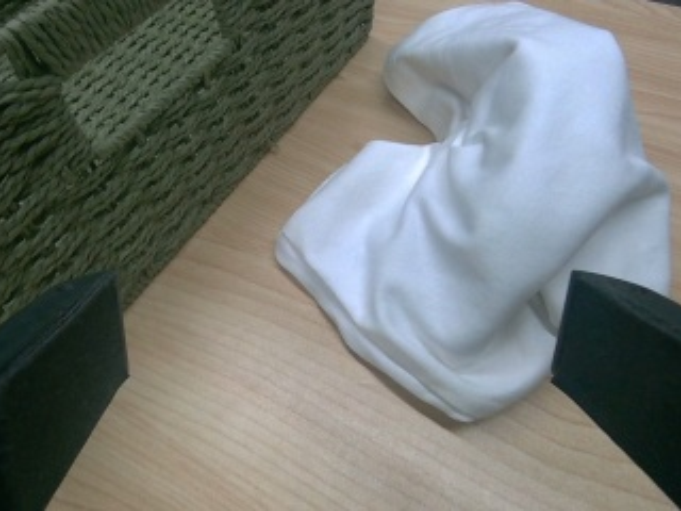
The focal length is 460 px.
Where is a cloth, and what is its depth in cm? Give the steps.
Pixel: (488, 213)
Endpoints: (327, 314), (630, 97)
Size in the image = sqrt((630 - 327)^2 + (314 - 97)^2) = 373 px
Physical size ≈ 13.9 cm
Distance = focal length * physical size / size in the image = 460 * 13.9 / 373 = 17.1 cm
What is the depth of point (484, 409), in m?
0.166
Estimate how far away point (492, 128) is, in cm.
18.0
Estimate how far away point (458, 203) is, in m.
0.178
